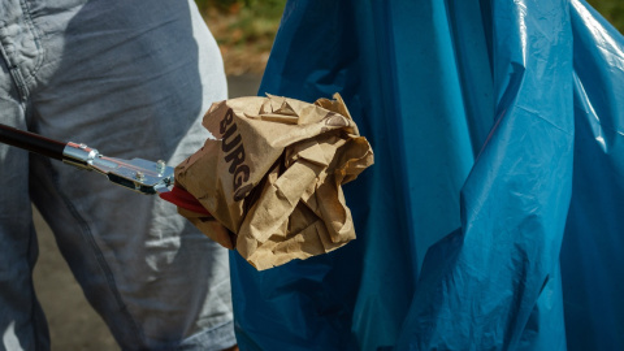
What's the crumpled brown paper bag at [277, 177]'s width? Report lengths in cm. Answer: 17.0
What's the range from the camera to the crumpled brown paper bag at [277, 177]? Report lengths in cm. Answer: 102.2
